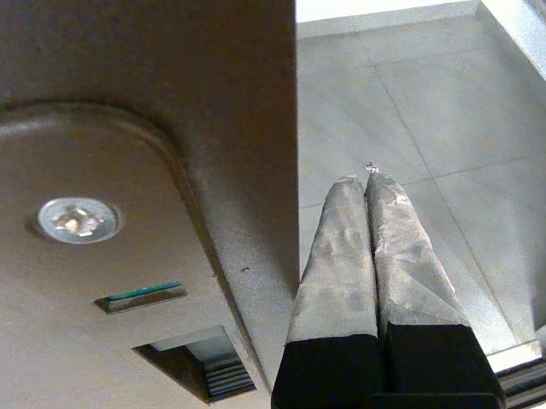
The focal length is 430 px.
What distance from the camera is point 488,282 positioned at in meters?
1.192

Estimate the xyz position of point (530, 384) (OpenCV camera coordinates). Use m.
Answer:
(0.673, 0.473, 1.027)

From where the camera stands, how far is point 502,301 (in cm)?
116.1

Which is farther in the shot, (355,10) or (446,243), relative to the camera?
(355,10)

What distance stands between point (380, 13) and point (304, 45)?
15.03 inches

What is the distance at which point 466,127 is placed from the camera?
148.0 cm

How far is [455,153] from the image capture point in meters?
1.424

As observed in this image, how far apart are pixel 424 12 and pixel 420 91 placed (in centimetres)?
47.9

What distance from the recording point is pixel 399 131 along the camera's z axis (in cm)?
148.3

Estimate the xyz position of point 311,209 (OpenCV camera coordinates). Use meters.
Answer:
(0.118, 0.017, 1.274)

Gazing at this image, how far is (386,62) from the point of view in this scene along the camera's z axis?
5.455 feet

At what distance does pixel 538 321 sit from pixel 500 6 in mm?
1302

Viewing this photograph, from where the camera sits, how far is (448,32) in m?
1.744

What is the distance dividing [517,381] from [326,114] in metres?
1.033

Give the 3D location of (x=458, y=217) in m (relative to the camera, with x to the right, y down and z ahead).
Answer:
(0.593, 0.043, 1.302)

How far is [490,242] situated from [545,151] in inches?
17.98

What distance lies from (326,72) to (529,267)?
3.294 feet

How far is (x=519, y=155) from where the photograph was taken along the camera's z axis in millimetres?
1408

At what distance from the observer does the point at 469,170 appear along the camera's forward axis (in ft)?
4.552
